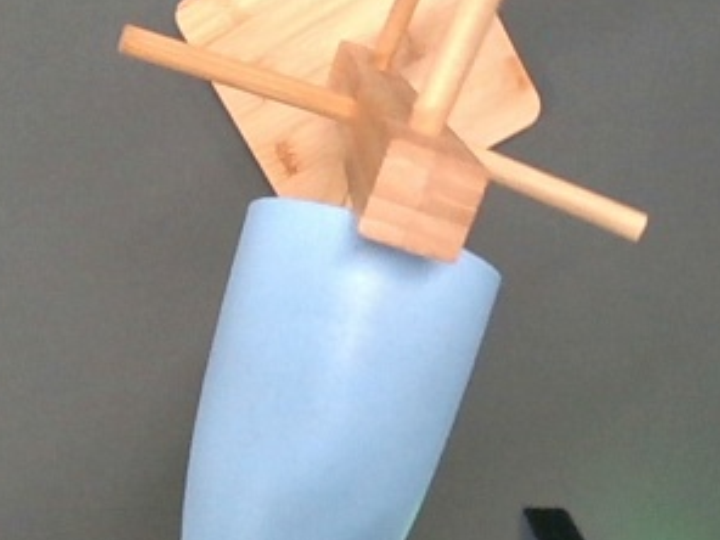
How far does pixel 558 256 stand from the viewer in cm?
58.3

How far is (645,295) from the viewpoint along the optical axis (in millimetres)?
595

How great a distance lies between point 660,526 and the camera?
2.116 ft

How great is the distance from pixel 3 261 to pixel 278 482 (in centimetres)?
37.9

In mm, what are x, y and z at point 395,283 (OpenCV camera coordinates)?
(8, 3, 236)

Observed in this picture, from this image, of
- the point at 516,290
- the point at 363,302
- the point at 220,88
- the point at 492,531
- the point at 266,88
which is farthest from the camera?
the point at 492,531

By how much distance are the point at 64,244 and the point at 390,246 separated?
1.239ft

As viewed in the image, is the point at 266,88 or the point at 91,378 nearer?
the point at 266,88

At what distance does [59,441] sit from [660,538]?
399 mm

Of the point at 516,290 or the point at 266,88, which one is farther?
the point at 516,290

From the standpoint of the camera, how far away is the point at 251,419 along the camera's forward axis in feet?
0.81

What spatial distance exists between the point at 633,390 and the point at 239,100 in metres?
0.31

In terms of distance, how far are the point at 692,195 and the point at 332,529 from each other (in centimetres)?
40.3

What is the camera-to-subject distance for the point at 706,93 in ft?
1.83

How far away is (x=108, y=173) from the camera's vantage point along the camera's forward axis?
55.0 centimetres

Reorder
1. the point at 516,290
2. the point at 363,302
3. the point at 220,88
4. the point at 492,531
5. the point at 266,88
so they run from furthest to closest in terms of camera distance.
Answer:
the point at 492,531 → the point at 516,290 → the point at 220,88 → the point at 266,88 → the point at 363,302

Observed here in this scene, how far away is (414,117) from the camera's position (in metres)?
0.24

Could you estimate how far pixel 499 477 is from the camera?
2.058 ft

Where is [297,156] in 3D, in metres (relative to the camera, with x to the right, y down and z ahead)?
(-0.037, -0.066, 0.545)

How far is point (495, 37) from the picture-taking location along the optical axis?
530 millimetres

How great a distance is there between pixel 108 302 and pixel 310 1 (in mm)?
221

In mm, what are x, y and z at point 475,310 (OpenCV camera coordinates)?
(30, 10, 251)
